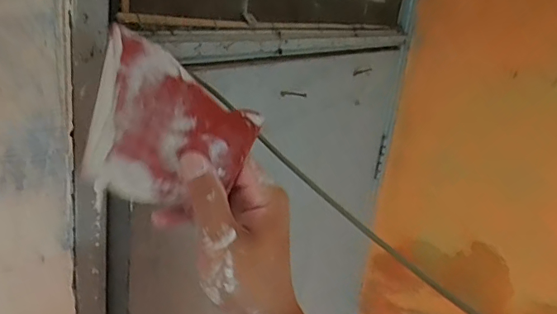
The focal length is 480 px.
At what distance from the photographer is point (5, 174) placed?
319 millimetres

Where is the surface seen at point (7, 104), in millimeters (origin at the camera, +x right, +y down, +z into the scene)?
(-175, -34, 308)

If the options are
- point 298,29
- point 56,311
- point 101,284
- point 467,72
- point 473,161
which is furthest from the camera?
point 473,161

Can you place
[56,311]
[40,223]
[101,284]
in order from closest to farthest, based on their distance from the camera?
[40,223], [56,311], [101,284]

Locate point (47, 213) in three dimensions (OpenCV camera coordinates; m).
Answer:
(-0.173, 0.042, 0.356)

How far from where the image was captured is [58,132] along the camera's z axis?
347 mm

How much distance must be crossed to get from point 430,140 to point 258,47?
96.7 centimetres

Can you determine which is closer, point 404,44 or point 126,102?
point 126,102

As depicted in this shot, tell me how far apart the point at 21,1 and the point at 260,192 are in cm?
19.3

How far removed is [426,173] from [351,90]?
2.431 feet

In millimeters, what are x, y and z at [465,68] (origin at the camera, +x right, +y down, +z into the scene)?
(431, -205, 1097)

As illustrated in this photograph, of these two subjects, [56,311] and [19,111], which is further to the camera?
[56,311]

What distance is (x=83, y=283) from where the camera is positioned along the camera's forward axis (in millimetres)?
412

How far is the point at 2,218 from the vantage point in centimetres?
32.6

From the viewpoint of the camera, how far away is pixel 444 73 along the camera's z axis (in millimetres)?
1195

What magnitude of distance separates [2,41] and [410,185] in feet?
4.762

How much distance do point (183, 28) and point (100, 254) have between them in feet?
0.725

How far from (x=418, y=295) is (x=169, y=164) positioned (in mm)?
1063

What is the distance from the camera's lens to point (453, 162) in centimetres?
136.3

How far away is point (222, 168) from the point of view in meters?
0.324

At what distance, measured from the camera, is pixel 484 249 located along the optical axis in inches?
45.46

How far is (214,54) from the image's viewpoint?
0.488 metres

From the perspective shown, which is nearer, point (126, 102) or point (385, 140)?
point (126, 102)
